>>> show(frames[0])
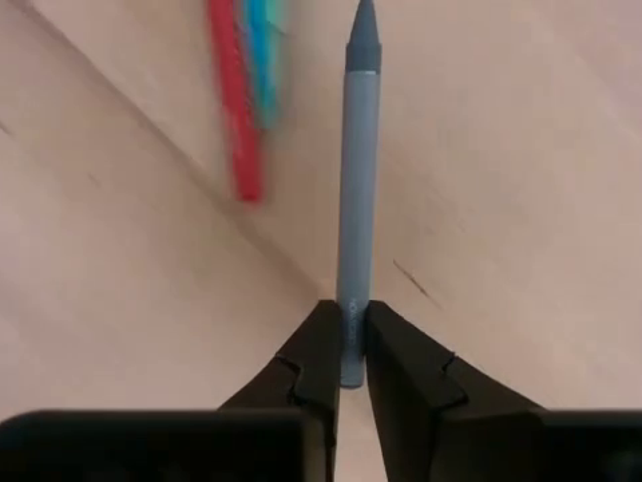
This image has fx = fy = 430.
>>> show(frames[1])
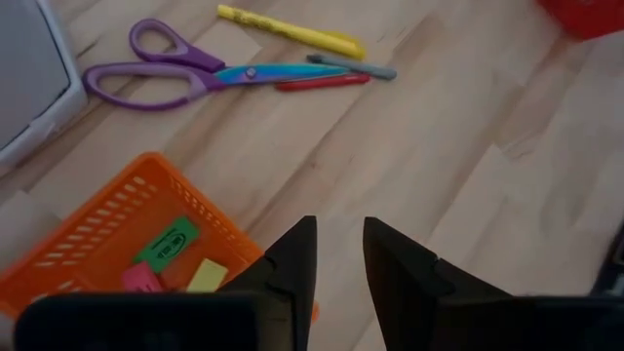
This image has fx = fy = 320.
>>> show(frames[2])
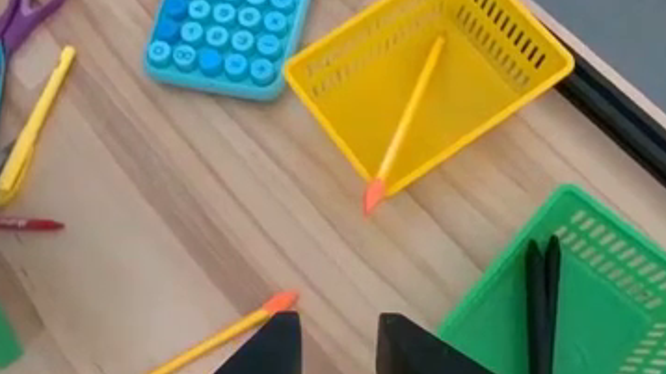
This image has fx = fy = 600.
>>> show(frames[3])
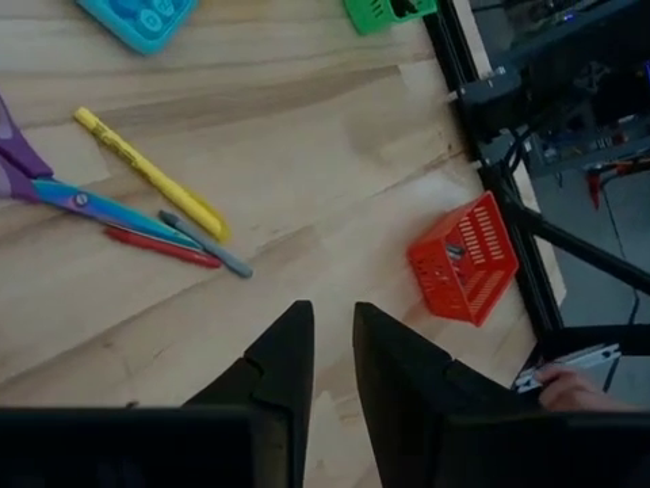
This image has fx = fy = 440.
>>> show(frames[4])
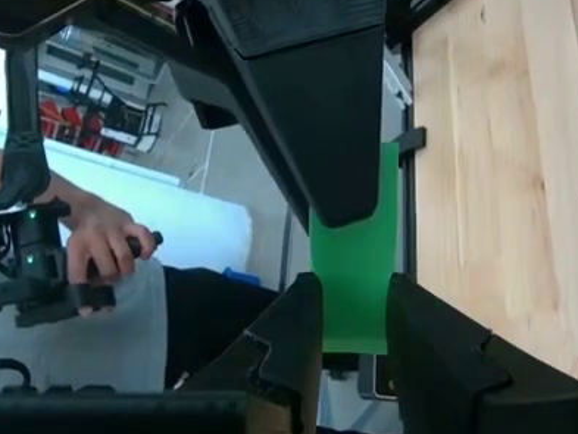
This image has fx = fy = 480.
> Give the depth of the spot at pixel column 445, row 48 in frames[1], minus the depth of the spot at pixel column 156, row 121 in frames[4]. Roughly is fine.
-542cm
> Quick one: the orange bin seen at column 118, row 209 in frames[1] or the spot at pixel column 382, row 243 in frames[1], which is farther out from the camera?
the orange bin seen at column 118, row 209 in frames[1]
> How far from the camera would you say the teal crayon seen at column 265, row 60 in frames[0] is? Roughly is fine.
11cm
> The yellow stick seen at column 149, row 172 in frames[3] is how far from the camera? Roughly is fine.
31cm
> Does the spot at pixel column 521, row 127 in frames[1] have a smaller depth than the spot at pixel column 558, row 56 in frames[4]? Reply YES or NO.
YES
